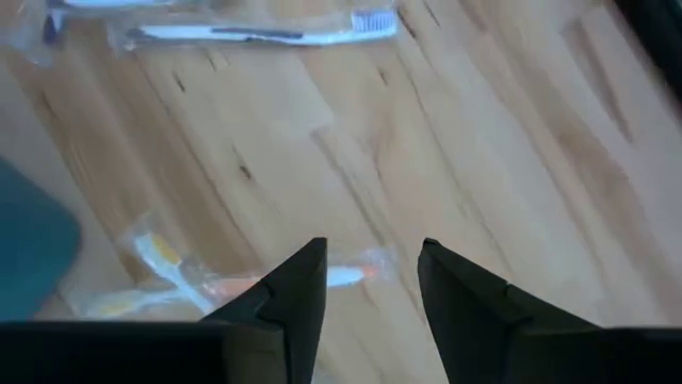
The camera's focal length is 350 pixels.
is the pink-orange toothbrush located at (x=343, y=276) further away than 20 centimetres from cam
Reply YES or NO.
YES
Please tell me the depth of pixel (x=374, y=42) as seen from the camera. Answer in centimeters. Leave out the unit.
25
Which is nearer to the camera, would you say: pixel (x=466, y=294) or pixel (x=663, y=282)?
pixel (x=466, y=294)
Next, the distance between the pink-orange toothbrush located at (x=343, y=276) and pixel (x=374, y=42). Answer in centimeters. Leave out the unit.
17
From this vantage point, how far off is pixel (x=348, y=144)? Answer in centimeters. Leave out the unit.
25
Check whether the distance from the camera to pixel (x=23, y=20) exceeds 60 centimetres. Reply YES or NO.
NO
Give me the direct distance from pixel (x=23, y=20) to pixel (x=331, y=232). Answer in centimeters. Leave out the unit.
26
